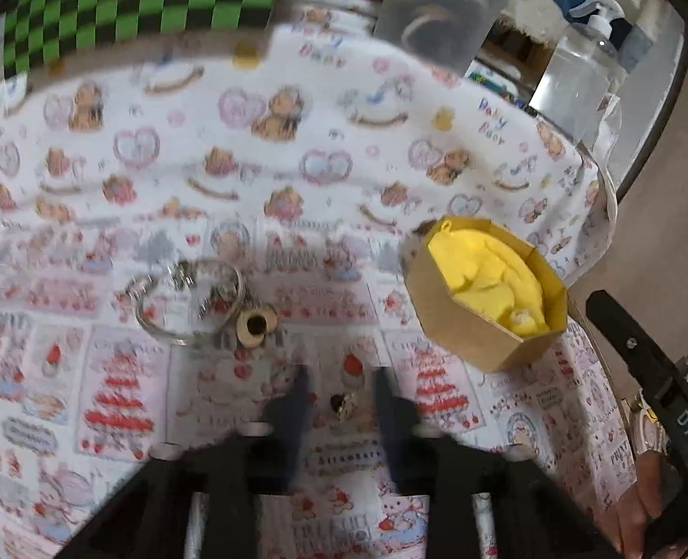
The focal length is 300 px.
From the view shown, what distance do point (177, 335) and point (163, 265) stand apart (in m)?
0.054

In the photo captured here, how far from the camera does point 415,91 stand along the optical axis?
15.7 cm

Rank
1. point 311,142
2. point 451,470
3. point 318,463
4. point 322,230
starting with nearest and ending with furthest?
point 451,470
point 318,463
point 311,142
point 322,230

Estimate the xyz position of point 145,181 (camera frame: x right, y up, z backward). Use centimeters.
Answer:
(-13.9, 7.2, -16.6)

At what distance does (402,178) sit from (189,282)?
167 mm

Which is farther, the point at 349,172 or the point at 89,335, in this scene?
the point at 349,172

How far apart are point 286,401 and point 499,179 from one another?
230mm

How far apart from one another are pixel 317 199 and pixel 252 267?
0.073 metres

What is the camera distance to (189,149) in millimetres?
158

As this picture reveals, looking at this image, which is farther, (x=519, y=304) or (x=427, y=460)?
(x=519, y=304)

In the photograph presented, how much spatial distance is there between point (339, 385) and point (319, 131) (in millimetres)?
154

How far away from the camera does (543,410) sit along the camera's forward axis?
0.544ft

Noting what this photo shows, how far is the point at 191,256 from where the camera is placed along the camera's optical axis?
0.575 ft

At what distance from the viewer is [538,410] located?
0.164m

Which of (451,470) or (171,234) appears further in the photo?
(171,234)

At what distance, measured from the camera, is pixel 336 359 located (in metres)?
0.156

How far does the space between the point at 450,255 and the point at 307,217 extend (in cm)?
11.3

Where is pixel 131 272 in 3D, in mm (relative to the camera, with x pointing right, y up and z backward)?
(-136, 7, -153)

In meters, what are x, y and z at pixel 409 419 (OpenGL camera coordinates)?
(0.020, -0.043, -0.081)

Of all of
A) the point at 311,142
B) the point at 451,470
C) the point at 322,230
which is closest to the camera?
the point at 451,470

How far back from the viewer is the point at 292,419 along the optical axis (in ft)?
0.272

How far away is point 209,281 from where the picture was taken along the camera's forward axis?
16.7 cm

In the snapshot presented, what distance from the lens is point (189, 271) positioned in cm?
16.7
